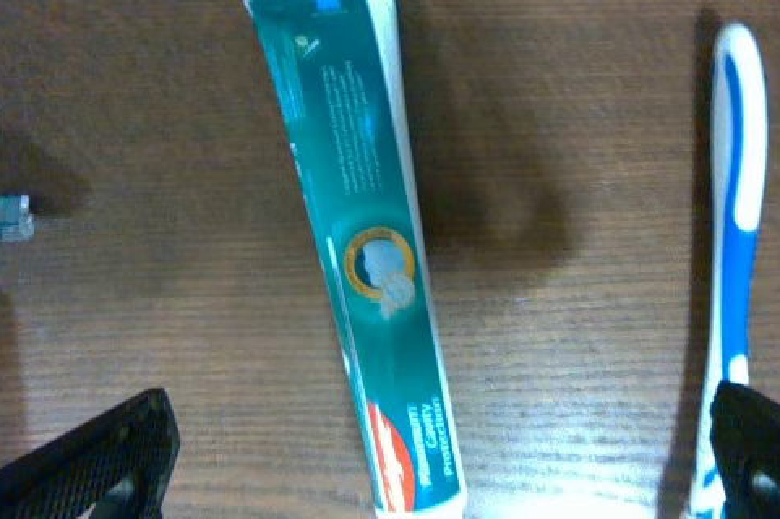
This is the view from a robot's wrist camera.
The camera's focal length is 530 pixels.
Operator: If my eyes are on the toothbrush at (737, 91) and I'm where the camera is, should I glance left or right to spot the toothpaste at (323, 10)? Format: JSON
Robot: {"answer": "left"}
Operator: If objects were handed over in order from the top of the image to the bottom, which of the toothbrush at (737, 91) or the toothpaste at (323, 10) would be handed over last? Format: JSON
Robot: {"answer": "the toothbrush"}
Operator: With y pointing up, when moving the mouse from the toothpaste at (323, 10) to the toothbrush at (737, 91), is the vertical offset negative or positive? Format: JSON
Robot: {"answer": "negative"}
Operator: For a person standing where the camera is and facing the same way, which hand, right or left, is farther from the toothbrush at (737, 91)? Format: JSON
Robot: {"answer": "left"}
